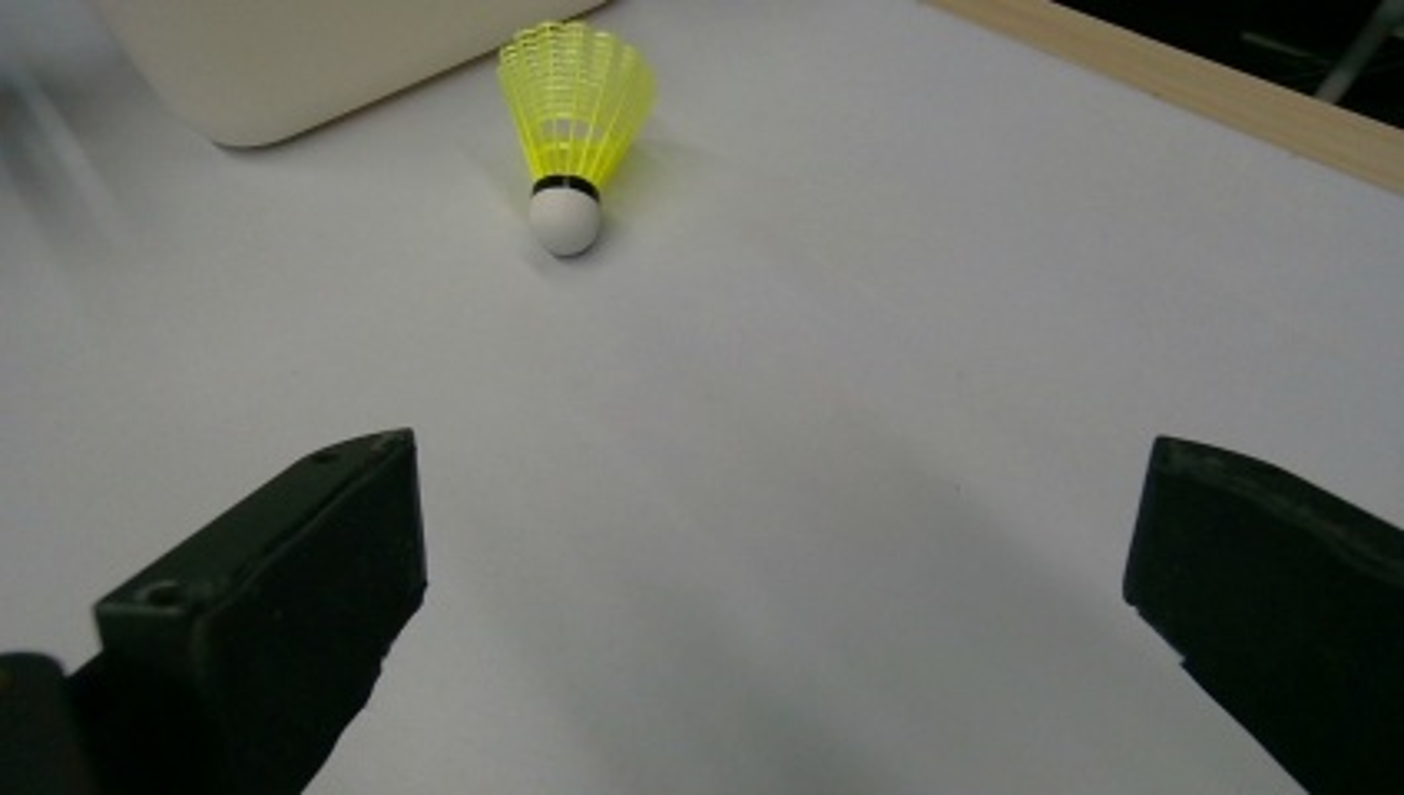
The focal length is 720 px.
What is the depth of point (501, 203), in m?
0.303
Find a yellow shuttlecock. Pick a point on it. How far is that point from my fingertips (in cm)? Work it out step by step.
Where the fingertips would meet: pixel (758, 439), depth ≈ 11.2 cm
Yellow shuttlecock: pixel (571, 74), depth ≈ 27.3 cm
Forward = object depth - fingertip depth = 27.3 - 11.2 = 16.1 cm
Right of the fingertips ≈ -5.8 cm
Down from the fingertips ≈ -12.9 cm
Distance = sqrt(forward^2 + right^2 + down^2) = sqrt(16.1^2 + (-5.8)^2 + (-12.9)^2) = 21.4 cm
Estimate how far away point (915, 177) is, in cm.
30.8
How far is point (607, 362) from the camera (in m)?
0.251
